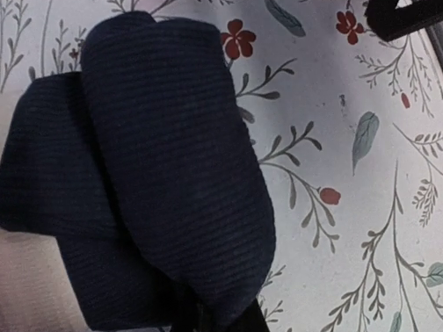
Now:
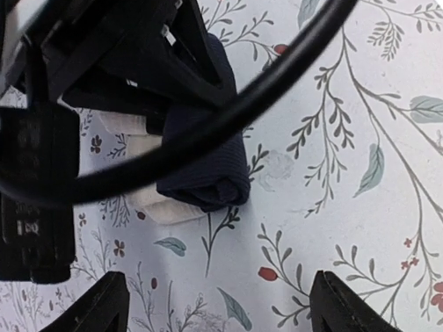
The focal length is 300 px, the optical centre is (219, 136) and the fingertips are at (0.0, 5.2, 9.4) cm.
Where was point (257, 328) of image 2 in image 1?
out of view
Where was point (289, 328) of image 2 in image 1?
out of view
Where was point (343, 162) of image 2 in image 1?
out of view
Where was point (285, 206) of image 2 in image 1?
out of view
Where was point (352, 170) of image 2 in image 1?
out of view
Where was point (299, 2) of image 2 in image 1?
[355, 123]
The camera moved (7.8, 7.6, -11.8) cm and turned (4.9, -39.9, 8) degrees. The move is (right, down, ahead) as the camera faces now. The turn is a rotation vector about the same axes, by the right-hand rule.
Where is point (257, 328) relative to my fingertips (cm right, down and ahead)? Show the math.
Same point in image 1: out of view, so can't triangulate
Estimated depth ≈ 14.7 cm
Right of the camera ≈ 2.2 cm
Down from the camera ≈ 10.9 cm
From the fingertips = (right, down, depth) - fingertips = (2.2, 10.9, 14.7) - (0.0, 5.2, 9.4) = (2.2, 5.7, 5.3) cm
If I closed now, would that point be between the fingertips? no
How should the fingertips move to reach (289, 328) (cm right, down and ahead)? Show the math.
Same point in image 1: out of view, so can't triangulate
Estimated depth ≈ 13.8 cm
Right of the camera ≈ 3.9 cm
Down from the camera ≈ 10.5 cm
From the fingertips = (right, down, depth) - fingertips = (3.9, 10.5, 13.8) - (0.0, 5.2, 9.4) = (3.9, 5.3, 4.4) cm
If I closed now, would that point be between the fingertips? no
